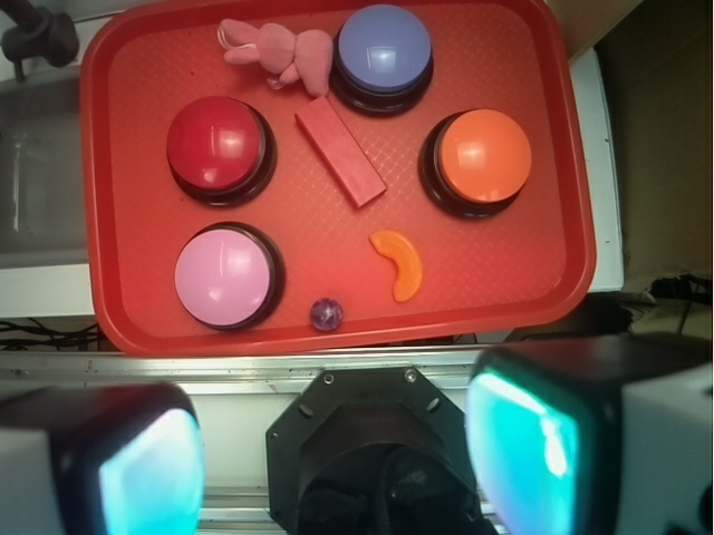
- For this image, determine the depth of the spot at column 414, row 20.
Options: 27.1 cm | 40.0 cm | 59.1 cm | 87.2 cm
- 27.1 cm
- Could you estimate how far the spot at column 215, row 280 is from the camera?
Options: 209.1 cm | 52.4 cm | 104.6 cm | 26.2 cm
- 26.2 cm
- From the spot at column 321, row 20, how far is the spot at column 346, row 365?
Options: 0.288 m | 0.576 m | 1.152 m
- 0.288 m
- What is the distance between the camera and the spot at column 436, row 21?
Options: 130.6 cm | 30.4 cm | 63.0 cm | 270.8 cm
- 30.4 cm
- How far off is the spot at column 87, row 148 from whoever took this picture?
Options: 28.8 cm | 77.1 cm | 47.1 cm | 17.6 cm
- 28.8 cm
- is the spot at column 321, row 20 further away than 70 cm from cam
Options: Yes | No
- No
